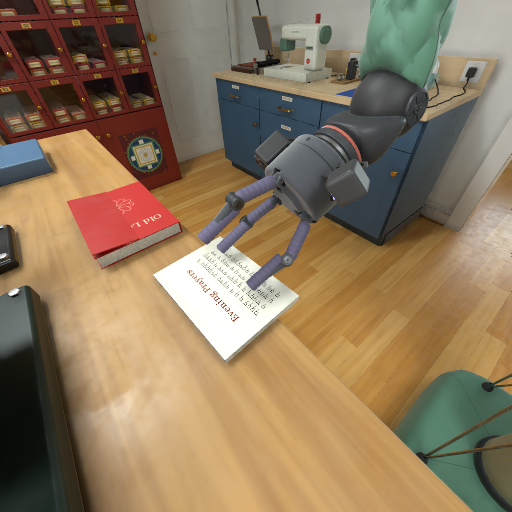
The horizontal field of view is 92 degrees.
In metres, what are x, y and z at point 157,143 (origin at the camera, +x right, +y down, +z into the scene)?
(-0.810, -0.926, 2.037)

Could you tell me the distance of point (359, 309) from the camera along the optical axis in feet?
4.130

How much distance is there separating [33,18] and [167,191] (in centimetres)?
118.9

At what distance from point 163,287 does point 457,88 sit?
175.1cm

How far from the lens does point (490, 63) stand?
45.90 inches

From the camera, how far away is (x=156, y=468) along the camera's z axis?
0.182 m

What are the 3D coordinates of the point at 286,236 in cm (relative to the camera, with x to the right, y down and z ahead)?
(20.8, -13.3, 169.2)

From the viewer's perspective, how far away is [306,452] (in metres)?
0.185

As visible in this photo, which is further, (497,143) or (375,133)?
(497,143)

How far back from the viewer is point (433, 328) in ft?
3.835

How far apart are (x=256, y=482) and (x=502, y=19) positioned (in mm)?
1912

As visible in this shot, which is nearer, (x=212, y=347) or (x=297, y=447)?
(x=297, y=447)

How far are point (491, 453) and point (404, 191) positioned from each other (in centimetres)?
109.8

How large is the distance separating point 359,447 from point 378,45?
0.351 meters

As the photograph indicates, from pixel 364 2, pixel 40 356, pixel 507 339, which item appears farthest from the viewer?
pixel 364 2

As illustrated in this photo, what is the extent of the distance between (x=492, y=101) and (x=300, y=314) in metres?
1.463

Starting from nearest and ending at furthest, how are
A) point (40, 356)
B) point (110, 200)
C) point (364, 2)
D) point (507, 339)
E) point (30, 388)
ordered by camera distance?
point (30, 388) → point (40, 356) → point (110, 200) → point (507, 339) → point (364, 2)

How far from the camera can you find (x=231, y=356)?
23.5 cm

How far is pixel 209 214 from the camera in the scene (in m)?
1.918

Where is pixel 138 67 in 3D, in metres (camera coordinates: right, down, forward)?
(-0.808, -1.296, 1.702)

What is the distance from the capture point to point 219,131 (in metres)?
2.724

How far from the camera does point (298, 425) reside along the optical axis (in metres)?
0.198

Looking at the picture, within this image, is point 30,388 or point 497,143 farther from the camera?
point 497,143
